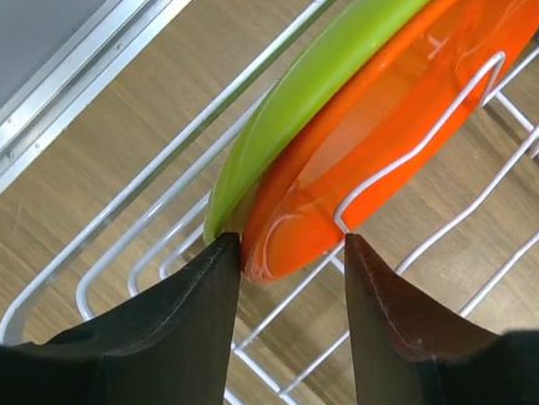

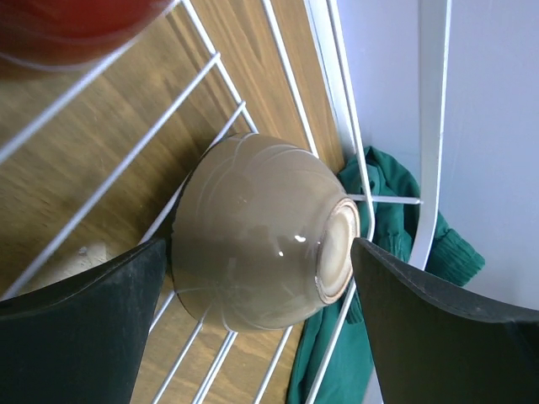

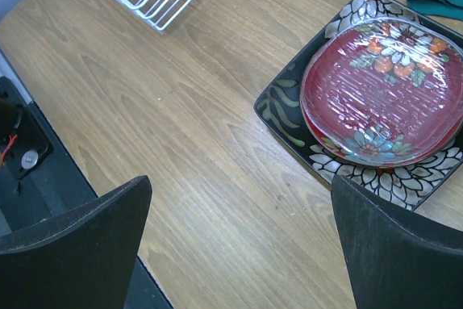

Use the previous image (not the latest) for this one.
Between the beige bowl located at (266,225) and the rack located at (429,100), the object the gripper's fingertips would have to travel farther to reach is the rack.
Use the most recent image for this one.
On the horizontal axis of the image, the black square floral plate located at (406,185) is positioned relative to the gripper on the right.
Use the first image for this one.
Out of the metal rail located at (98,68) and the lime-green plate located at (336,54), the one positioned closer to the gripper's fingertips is the lime-green plate.
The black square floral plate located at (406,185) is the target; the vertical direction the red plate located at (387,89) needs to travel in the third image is down.
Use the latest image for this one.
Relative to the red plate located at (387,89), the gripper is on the left.
